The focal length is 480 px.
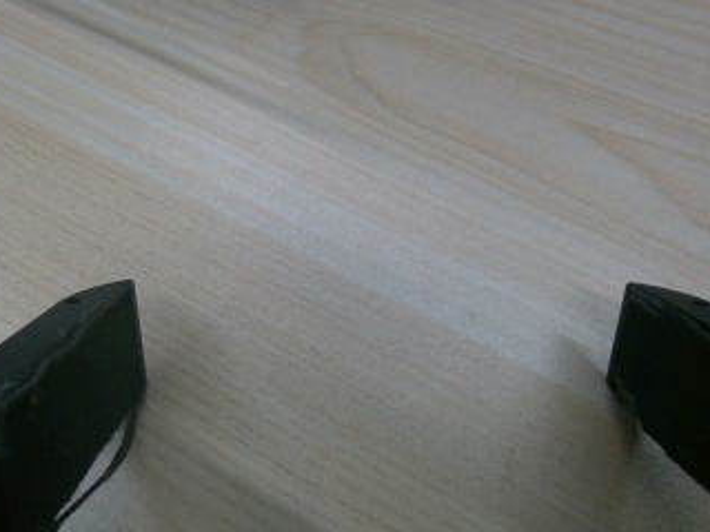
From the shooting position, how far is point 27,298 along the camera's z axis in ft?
0.34

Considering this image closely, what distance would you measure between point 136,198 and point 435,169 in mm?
75

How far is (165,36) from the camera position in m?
0.14

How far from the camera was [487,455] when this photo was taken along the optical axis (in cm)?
9.3

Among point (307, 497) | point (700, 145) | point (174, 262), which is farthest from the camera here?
point (700, 145)

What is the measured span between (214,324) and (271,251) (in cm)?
2.1

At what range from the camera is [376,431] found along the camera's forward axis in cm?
9.4

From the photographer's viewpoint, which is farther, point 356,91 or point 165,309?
point 356,91

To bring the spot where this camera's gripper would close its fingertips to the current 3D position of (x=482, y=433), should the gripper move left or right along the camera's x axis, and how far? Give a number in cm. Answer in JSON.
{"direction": "right", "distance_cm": 2.1}

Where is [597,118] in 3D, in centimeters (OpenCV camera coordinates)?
(6.6, -4.0, 13.4)

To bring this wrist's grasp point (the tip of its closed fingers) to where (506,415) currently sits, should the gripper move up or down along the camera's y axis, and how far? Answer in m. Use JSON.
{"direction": "down", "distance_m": 0.023}

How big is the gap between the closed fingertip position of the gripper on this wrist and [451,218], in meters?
0.03

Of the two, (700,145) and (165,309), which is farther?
(700,145)

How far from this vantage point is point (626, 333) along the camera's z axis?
0.08 m

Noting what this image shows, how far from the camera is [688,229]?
0.12 m

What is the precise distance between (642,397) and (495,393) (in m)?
0.03

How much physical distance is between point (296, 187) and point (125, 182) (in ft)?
0.14

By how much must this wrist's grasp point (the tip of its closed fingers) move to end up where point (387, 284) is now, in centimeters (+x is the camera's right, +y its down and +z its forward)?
(0.4, -0.2, -0.4)

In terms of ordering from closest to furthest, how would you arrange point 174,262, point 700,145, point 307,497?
1. point 307,497
2. point 174,262
3. point 700,145

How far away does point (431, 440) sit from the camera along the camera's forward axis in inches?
3.70

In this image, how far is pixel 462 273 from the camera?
4.36 inches

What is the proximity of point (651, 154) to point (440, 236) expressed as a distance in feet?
0.21

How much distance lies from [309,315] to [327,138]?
50 millimetres

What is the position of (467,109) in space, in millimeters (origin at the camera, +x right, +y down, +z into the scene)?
(31, -43, 134)

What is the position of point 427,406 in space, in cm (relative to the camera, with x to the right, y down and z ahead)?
(1.4, 2.8, 9.7)

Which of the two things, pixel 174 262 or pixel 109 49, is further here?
pixel 109 49

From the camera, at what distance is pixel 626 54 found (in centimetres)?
14.7
